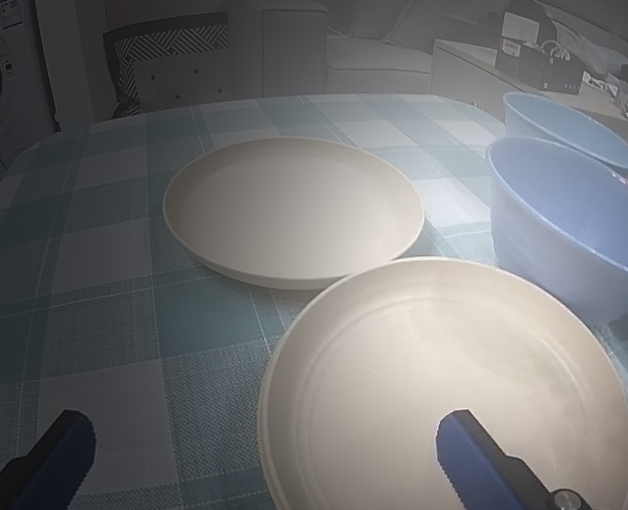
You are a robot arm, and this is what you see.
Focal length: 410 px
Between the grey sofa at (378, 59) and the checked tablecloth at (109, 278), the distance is 1.188 m.
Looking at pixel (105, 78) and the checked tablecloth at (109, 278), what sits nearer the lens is the checked tablecloth at (109, 278).
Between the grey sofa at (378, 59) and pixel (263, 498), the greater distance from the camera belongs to the grey sofa at (378, 59).
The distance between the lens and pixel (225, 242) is 0.290 m.
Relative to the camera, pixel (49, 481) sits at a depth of 0.068 m.
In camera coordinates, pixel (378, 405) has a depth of 0.197 m.
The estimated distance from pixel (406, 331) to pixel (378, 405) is 0.052 m.
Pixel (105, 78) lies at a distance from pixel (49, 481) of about 1.653 m.
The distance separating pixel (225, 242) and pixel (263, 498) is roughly 0.181 m.
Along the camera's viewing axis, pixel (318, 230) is 0.316 m out.
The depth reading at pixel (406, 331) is 0.232 m.
